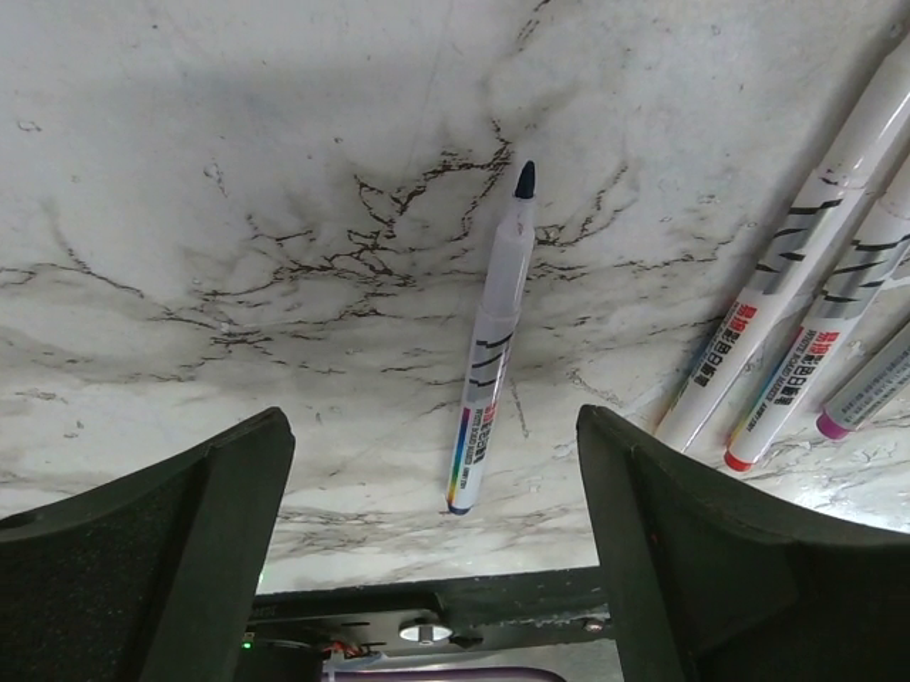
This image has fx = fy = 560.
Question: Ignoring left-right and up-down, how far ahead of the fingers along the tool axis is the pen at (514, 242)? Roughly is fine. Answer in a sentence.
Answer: Along where the gripper points, the separation between its tips and the pen at (514, 242) is 8 millimetres.

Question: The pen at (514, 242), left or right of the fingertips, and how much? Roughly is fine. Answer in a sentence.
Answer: Relative to the jaws, the side-to-side position of the pen at (514, 242) is 18 millimetres right.

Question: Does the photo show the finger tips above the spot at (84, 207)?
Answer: No.

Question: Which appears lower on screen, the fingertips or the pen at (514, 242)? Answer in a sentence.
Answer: The fingertips are lower in the image.

